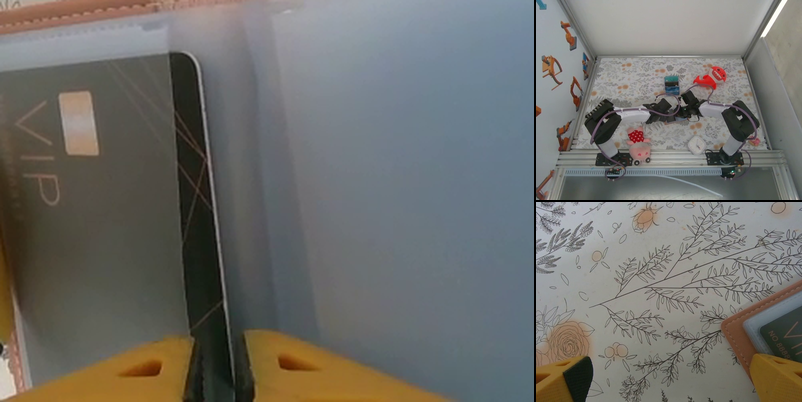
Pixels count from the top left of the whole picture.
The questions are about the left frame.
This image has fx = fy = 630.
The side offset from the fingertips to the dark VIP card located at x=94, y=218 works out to 2.2cm left.
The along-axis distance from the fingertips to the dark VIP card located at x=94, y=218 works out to 2.6cm.
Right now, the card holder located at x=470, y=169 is 4.6cm from the gripper tips.
